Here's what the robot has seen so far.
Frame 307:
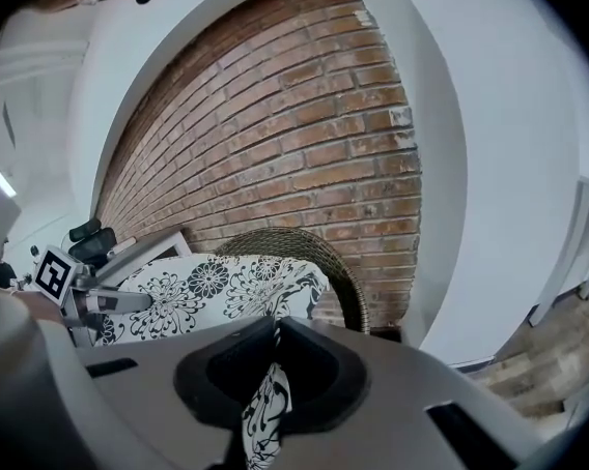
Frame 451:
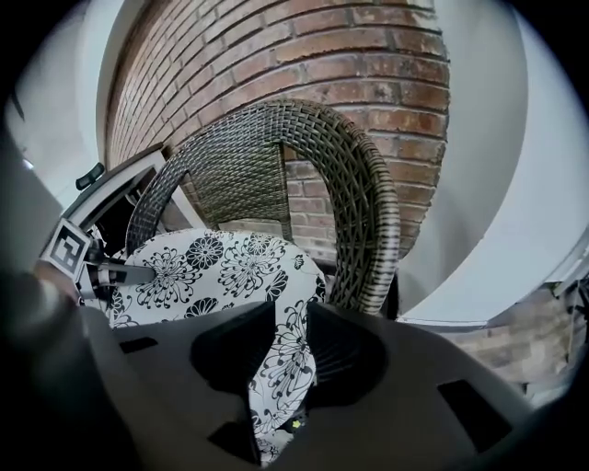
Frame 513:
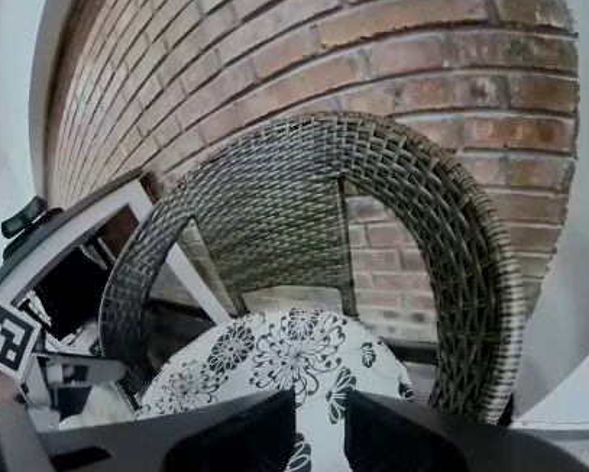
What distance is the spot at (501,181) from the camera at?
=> 25.5 cm
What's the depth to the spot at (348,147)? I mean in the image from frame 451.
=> 11.8 cm
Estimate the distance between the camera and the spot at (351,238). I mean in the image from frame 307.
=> 49.5 cm
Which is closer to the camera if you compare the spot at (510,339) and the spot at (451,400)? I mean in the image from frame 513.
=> the spot at (510,339)
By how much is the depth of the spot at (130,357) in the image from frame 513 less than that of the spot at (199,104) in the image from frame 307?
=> 8.3 cm
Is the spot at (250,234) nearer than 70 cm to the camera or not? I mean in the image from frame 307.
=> yes
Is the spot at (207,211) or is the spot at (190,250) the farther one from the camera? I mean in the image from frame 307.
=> the spot at (190,250)
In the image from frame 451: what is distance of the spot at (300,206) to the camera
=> 45.6 cm
